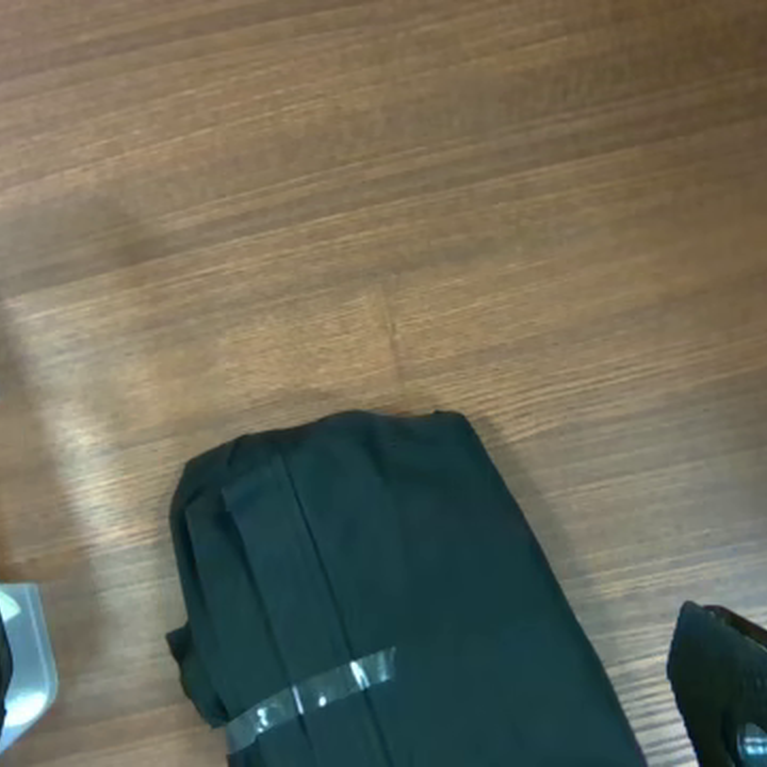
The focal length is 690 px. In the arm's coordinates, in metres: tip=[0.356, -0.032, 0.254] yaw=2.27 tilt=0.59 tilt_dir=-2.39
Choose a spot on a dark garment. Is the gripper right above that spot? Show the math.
Dark garment: at (354, 542)
Spot straight below the gripper: (375, 536)
Offset right in the picture ≈ -0.010 m
Offset up in the picture ≈ -0.002 m
Picture right, in the arm's axes = (cos(yaw), sin(yaw)) = (cos(2.27), sin(2.27)) = (-0.644, 0.765)
Picture up, in the arm's axes = (-sin(yaw), cos(yaw)) = (-0.765, -0.644)
Move = offset right × picture right + offset up × picture up = -0.010 × (-0.644, 0.765) + (-0.002) × (-0.765, -0.644) = (0.008, -0.006) m
New position = tip + move = (0.356, -0.032) + (0.008, -0.006) = (0.364, -0.038) m
Distance to move = √(0.008² + (-0.006)²) = 0.010 m
Lined up (within 0.02 m)? 0.010 < 0.02, so yes
